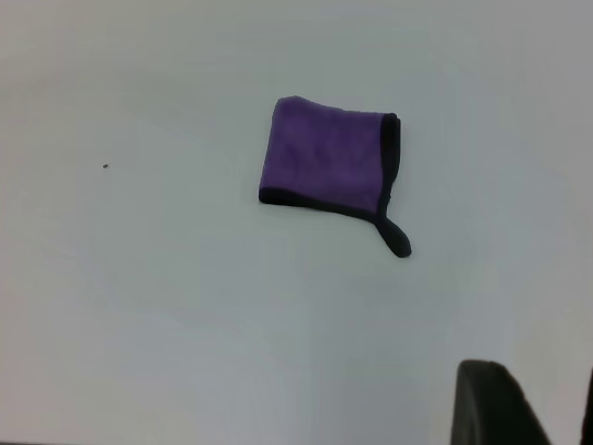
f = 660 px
Input: Could you estimate how far the rag at x=330, y=158 is from the camera?
A) 32 centimeters
B) 59 centimeters
Output: B
Input: Estimate the distance from the camera to the surface at x=364, y=399.
A) 48 centimeters
B) 30 centimeters
Output: A
Input: How far back from the lens is the surface at x=425, y=381?
A) 24 centimeters
B) 48 centimeters
C) 96 centimeters
D) 12 centimeters
Output: B
Input: So how far away from us is the surface at x=500, y=179 in this picture?
A) 59 centimeters
B) 92 centimeters
Output: A
Input: What is the Euclidean distance between the surface at x=403, y=227 and the rag at x=330, y=158?
A) 9 centimeters
B) 16 centimeters
C) 5 centimeters
Output: A
